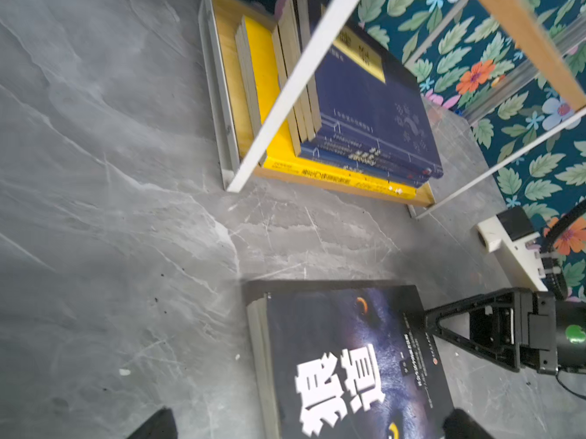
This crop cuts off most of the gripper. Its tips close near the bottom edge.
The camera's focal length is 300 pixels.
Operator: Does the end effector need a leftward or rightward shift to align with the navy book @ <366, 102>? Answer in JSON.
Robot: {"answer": "right"}
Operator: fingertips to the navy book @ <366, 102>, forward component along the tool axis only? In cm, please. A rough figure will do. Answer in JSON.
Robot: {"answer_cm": 25}
